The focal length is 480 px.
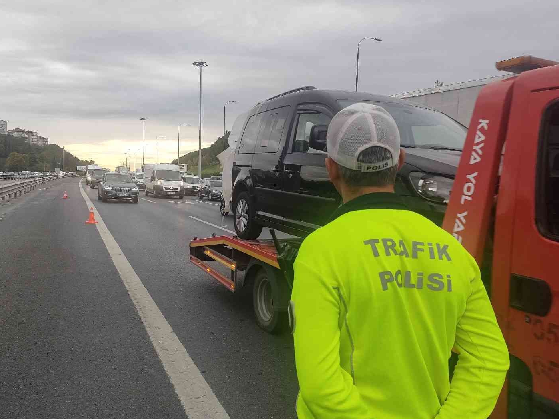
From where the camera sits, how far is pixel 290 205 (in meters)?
5.31

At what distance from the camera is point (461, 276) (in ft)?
4.56

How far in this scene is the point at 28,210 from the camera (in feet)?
59.6

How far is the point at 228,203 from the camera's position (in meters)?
7.75

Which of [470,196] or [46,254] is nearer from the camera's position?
[470,196]

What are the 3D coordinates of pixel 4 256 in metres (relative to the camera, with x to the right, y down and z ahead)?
(-5.00, 0.86, 8.71)

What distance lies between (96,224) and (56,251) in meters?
4.76

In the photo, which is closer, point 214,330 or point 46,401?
point 46,401

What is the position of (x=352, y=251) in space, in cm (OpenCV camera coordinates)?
(19, 11, 128)

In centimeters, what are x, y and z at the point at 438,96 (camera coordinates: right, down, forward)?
(221, -157, 675)

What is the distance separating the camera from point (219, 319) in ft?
17.8

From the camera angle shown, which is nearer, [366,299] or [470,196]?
[366,299]

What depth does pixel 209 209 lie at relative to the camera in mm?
21965

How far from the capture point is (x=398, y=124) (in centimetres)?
448

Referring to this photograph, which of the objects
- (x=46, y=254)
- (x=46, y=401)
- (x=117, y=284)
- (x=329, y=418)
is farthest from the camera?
(x=46, y=254)

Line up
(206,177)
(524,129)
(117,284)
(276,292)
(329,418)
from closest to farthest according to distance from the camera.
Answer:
(329,418)
(524,129)
(276,292)
(117,284)
(206,177)

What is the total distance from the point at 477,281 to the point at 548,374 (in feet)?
3.64

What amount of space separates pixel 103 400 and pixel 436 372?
282cm

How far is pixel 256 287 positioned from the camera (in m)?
5.25

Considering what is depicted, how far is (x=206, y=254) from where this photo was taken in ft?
21.9

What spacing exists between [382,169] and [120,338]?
158 inches

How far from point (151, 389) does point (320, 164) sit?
2512 millimetres

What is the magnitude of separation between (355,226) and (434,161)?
101 inches
